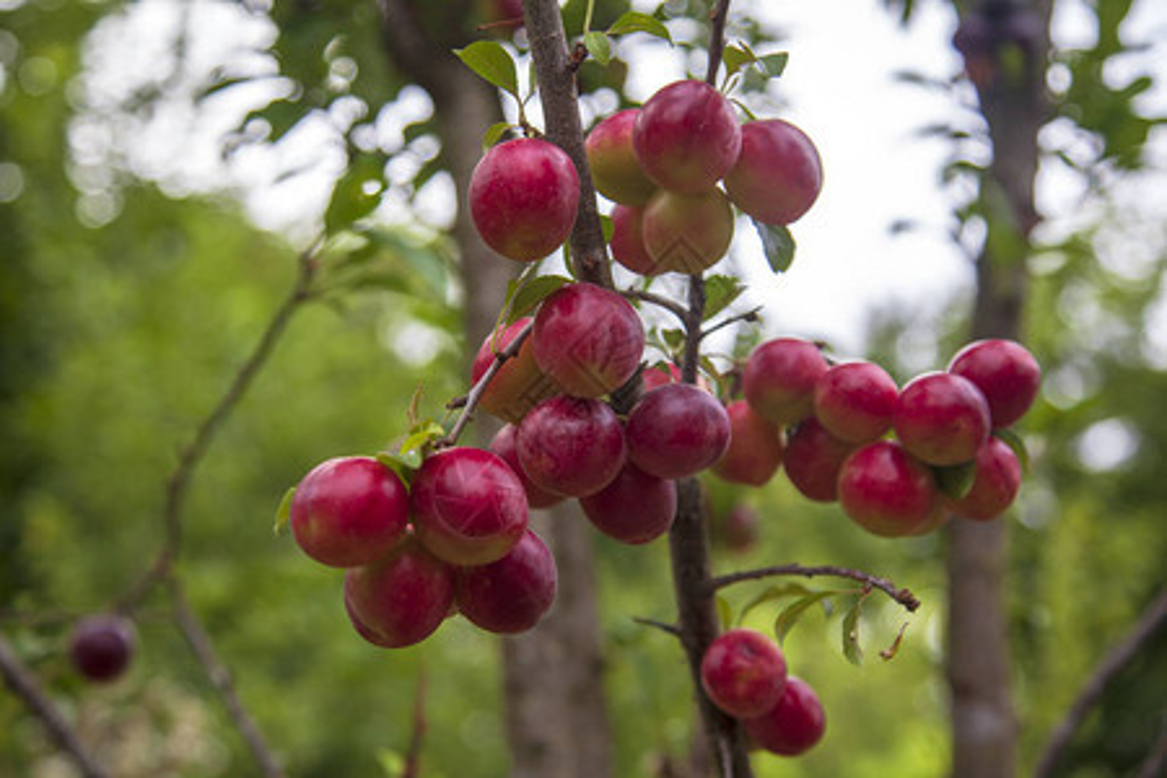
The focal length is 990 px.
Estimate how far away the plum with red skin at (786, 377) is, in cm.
42.5
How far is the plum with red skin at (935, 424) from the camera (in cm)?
38.5
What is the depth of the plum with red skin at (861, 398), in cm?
40.8
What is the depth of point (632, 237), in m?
0.389
